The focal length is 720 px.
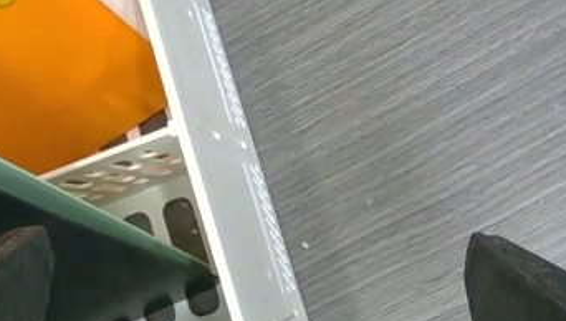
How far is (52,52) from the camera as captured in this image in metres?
0.29

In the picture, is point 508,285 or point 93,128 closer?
point 508,285

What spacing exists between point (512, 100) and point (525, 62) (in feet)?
0.06

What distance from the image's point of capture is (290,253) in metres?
0.34

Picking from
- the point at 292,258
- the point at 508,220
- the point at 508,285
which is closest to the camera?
the point at 508,285

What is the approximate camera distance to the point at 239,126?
337 mm

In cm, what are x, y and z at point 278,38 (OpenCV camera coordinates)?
(-0.2, -6.0, 35.3)

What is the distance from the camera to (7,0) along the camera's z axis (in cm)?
25.5

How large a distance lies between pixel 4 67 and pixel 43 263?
6.21 inches

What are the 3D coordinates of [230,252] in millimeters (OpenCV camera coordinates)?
(-20, 34, 266)

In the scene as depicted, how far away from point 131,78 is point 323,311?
13.9 centimetres

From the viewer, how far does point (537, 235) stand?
315 millimetres

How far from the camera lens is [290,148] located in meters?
0.35

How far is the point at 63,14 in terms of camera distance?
27.2cm

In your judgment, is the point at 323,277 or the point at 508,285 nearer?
the point at 508,285

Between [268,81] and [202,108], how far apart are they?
0.218 feet

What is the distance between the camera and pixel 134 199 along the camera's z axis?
0.36 m

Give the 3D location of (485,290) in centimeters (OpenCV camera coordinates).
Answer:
(3.9, 2.5, 13.8)

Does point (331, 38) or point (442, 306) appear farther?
point (331, 38)

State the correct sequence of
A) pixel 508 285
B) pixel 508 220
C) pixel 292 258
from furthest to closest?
pixel 292 258 → pixel 508 220 → pixel 508 285

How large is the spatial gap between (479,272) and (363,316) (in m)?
0.19

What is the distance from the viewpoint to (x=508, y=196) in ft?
1.05

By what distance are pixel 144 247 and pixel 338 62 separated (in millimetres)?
133
